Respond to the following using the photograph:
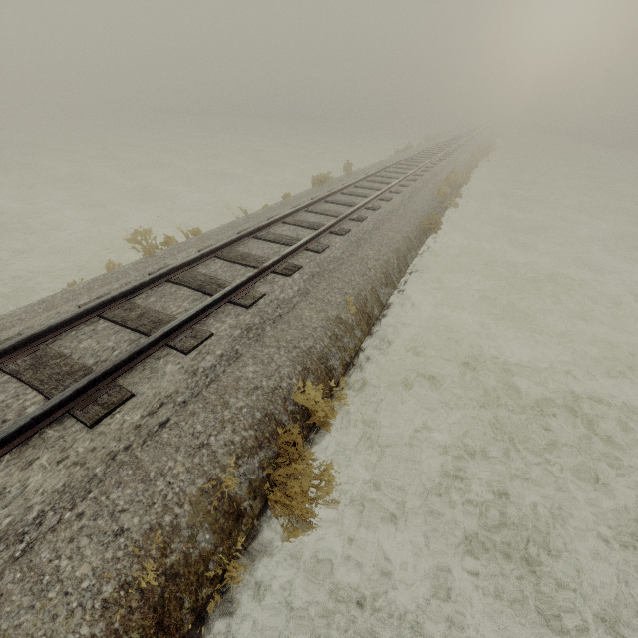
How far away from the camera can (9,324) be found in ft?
17.4

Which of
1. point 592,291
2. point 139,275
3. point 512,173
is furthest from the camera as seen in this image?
point 512,173

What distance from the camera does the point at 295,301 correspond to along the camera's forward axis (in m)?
6.13

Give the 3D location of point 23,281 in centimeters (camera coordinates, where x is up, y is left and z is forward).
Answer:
(97, 767, 828)

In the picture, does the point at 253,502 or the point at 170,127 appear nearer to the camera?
the point at 253,502

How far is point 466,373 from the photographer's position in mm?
6227

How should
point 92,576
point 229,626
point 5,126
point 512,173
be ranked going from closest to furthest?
point 92,576 < point 229,626 < point 512,173 < point 5,126

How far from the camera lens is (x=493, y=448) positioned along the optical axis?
4.83 metres

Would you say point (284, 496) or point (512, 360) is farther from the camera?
point (512, 360)

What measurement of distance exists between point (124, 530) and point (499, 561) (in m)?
3.94

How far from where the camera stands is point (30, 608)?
2.42 m

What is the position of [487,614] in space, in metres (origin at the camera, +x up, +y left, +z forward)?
(-2.96, -1.69, 3.20)

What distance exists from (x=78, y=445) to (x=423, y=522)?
402 cm

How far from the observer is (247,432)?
3850mm

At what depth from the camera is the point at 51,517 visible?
2902 millimetres

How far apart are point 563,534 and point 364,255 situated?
6.26 m

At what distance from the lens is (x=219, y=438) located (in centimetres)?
369

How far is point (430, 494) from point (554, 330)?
19.1 feet

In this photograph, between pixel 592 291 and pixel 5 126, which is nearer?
pixel 592 291

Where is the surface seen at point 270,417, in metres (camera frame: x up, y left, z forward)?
(-1.27, 0.62, 4.12)

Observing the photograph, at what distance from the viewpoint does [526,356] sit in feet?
22.2
